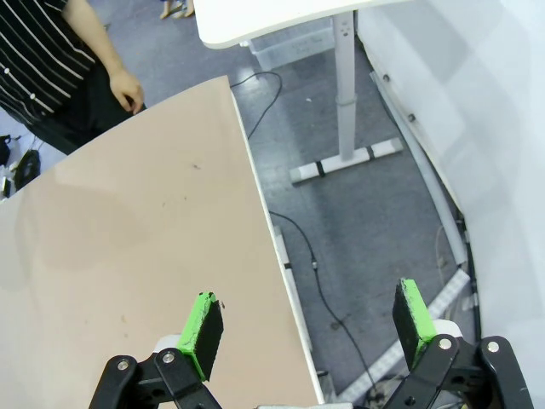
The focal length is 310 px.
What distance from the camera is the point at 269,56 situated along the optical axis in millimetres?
1578

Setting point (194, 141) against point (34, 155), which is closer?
point (194, 141)

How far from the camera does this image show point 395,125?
1.359 m

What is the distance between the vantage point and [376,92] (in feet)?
4.676

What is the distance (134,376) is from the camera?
7.8 cm

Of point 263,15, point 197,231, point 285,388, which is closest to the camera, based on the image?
point 285,388

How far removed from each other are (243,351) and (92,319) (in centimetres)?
22.6

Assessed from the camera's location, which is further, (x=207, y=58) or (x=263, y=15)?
(x=207, y=58)

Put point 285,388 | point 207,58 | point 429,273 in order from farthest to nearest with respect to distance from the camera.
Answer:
point 207,58 → point 429,273 → point 285,388

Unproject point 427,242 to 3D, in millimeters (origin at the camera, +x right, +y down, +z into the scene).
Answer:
(651, 133, 1173)

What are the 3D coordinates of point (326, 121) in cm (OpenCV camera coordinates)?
(26.0, -43.5, 143.5)

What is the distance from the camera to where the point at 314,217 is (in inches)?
50.87

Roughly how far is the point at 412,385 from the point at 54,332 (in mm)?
509

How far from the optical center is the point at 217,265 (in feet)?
1.180

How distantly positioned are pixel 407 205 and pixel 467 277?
403 millimetres

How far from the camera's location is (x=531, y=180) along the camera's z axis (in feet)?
1.695

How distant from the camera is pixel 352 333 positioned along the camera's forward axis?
1134 mm

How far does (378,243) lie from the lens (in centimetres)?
121.9

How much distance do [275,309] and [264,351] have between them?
2.00 inches

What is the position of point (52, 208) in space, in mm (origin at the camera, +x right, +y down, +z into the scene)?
(-378, -4, 429)

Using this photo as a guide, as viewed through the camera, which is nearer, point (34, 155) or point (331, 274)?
point (331, 274)

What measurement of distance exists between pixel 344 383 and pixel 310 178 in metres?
0.887

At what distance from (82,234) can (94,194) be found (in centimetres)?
6.5
